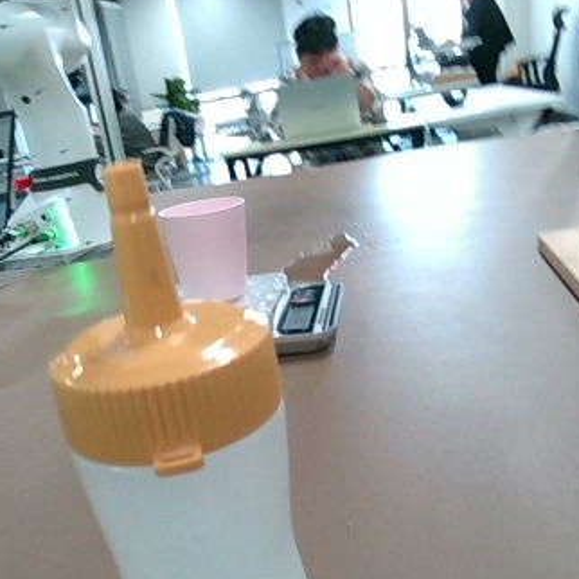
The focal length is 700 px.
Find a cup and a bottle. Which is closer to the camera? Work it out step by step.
Cup: at (202, 231), depth ≈ 58.5 cm
Bottle: at (169, 405), depth ≈ 14.0 cm
Compare the depths: 14.0 < 58.5
Answer: bottle
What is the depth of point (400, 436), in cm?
42.0
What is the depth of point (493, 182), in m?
1.16
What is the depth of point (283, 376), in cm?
53.5
